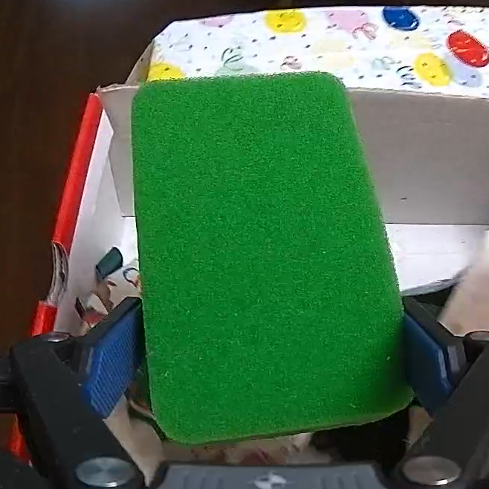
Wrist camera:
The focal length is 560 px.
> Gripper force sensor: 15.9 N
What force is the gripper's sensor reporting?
15.9 N
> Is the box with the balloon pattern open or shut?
The box is open, with its inside visible.
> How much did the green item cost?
Can't tell from the photo.
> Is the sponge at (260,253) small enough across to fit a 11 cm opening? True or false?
True.
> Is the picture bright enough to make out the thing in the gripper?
Yes, it's clearly visible.
